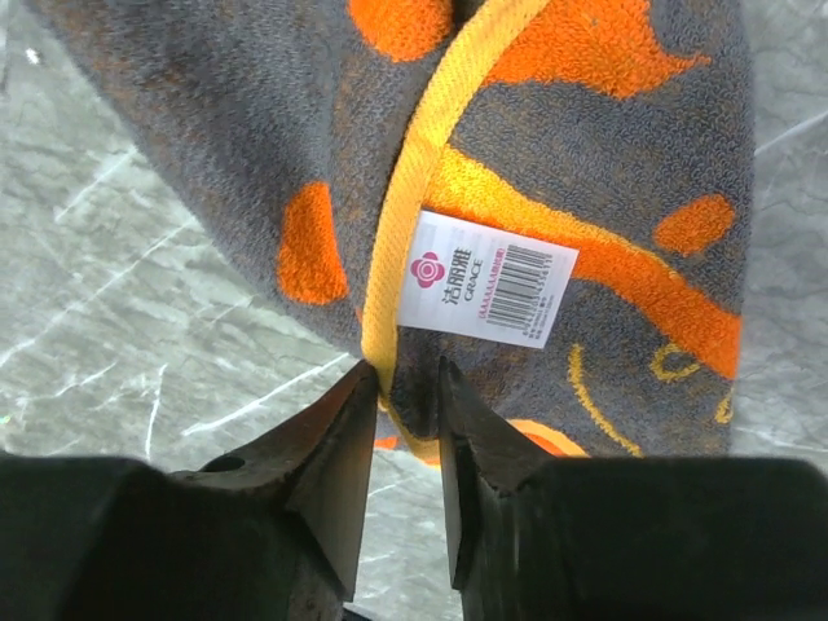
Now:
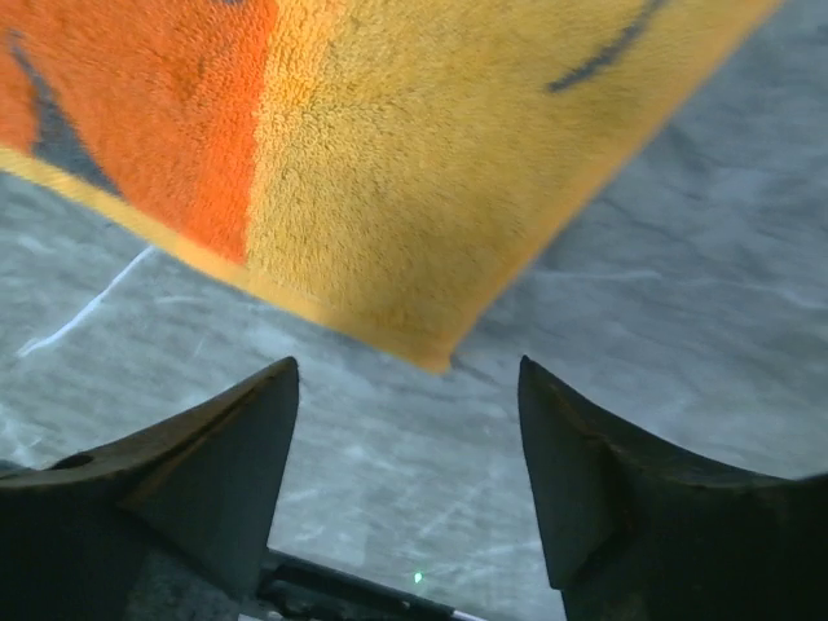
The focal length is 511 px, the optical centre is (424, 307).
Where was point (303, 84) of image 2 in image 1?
hidden
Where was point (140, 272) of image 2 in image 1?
[295, 387]
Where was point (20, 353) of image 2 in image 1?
[183, 433]
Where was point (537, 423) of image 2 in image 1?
on the gripper
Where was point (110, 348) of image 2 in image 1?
[254, 435]
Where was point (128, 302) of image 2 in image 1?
[280, 405]
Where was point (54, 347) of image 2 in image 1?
[211, 431]
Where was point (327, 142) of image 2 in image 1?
hidden
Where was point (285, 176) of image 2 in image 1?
hidden
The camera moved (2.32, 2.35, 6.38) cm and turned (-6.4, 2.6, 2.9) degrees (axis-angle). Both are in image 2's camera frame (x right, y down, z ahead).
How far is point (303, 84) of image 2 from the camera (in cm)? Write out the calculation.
Match in image 1: hidden, so can't triangulate
Depth by eye ≈ 11.1 cm
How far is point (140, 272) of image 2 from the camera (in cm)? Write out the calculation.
Match in image 1: (295, 387)
Lens distortion: small
With the camera's turn undone = (295, 387) rotated by (6.4, -2.6, -2.9) degrees = (275, 337)
Shift in x = 275 - 140 = 135 px
Pixels from centre = 275 - 424 = -149 px
Depth = (focal length × move right - pixels from centre × move ahead) / shift = (511 × 2.32 - (-149) × 6.38) / 135 = (1185.52 - (-950.62)) / 135 = 2136.14 / 135 = 15.8 cm
